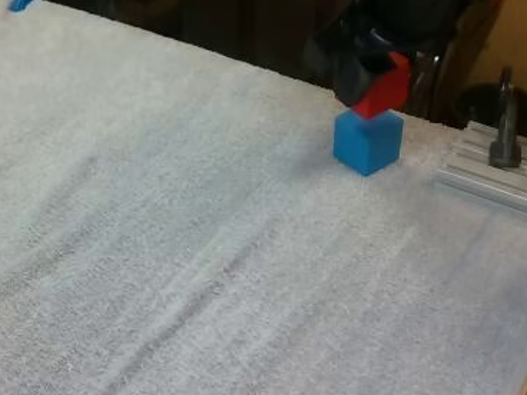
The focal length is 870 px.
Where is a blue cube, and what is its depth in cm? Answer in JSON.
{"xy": [367, 145], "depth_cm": 69.8}
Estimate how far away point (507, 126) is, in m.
0.705
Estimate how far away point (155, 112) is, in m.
0.817
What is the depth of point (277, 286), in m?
0.635
